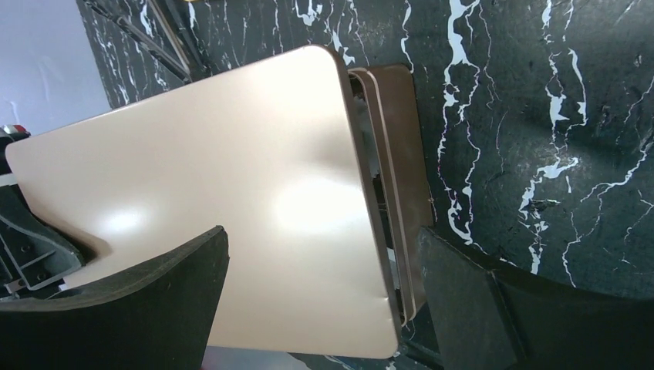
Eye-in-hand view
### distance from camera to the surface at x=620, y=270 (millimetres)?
Around 206 millimetres.

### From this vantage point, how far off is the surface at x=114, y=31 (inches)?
The surface at x=114, y=31 sits about 21.7 inches away.

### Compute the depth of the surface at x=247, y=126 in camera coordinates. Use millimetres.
Maybe 202 millimetres.

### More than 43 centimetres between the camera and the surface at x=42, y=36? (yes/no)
Yes.

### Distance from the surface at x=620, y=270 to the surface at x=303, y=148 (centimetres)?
roughly 21.0 centimetres

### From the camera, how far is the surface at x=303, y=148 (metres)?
Somewhere near 0.193 metres.

